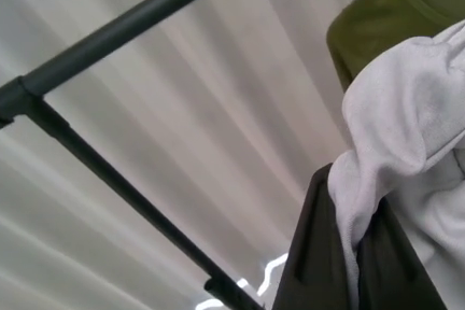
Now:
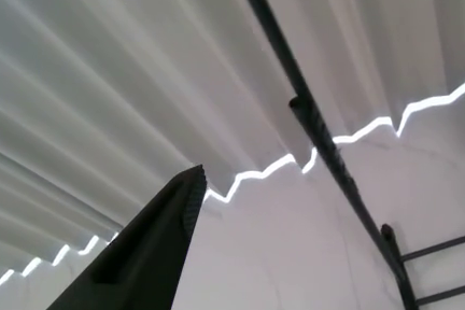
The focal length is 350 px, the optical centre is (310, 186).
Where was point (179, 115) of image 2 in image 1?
[130, 265]
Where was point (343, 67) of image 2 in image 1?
[279, 197]
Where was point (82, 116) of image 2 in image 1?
[30, 284]
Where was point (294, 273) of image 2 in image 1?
out of view
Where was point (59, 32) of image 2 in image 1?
[8, 215]
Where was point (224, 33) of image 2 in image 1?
[165, 189]
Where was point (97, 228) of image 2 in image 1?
out of view
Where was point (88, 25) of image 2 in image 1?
[36, 203]
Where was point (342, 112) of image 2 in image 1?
[287, 234]
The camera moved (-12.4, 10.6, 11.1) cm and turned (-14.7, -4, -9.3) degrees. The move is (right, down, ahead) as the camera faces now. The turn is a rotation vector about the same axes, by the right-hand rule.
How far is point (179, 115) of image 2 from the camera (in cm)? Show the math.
In image 1: (130, 265)
Lens distortion: small
Without the rotation = (130, 265) rotated by (14.7, 4, 9.3) degrees = (159, 147)
Shift in y = 147 - 115 = 32 px
Pixels from centre = 147 - 186 = -39 px
Depth = (focal length × move down - pixels from centre × move ahead) / shift = (350 × 10.6 - (-39) × 11.1) / 32 = (3710 - (-432.9)) / 32 = 4142.9 / 32 = 129.5 cm
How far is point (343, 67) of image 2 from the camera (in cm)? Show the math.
In image 1: (279, 197)
Lens distortion: small
Without the rotation = (279, 197) rotated by (14.7, 4, 9.3) degrees = (309, 103)
Shift in y = 103 - 67 = 36 px
Pixels from centre = 103 - 186 = -83 px
Depth = (focal length × move down - pixels from centre × move ahead) / shift = (350 × 10.6 - (-83) × 11.1) / 36 = (3710 - (-921.3)) / 36 = 4631.3 / 36 = 128.6 cm
